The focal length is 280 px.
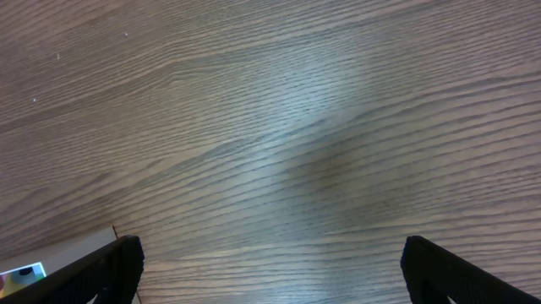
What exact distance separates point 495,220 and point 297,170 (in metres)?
0.20

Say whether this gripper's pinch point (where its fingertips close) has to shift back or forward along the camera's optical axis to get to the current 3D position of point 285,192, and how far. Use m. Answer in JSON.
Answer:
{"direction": "forward", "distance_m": 0.202}

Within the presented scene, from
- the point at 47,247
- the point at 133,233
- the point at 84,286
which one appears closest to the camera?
the point at 84,286

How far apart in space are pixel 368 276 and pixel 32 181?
42.5 cm

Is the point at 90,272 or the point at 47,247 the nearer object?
the point at 90,272

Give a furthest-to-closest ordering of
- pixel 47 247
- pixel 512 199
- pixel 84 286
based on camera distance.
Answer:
pixel 47 247 > pixel 512 199 > pixel 84 286

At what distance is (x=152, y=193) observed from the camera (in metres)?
0.32

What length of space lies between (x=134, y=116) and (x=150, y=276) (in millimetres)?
195

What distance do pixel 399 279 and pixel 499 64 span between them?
0.23m

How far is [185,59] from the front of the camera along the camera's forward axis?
11.87 inches

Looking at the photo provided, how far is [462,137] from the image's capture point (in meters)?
0.26

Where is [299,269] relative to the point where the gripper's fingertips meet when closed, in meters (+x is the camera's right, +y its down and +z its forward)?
(0.035, 0.096, 0.207)

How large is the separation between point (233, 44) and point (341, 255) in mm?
253

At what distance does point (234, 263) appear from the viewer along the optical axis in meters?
0.31

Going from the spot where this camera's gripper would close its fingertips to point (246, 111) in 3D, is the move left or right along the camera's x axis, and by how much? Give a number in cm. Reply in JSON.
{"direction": "left", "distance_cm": 2.3}

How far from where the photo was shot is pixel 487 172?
0.858 feet

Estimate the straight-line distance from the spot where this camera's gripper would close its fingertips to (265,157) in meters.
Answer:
0.20

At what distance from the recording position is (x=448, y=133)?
0.26m

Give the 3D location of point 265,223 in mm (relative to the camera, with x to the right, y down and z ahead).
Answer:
(-2, 80, 303)

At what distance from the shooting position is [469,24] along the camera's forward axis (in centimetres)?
25.3

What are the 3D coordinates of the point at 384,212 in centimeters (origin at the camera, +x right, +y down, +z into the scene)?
(11.9, 6.3, 28.1)

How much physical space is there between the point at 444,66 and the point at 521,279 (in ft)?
0.72

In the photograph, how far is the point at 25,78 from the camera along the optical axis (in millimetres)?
338

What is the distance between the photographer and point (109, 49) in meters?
0.32

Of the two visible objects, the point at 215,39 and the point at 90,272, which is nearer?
the point at 90,272

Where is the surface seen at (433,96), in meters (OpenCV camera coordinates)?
(0.160, -0.052, 0.263)
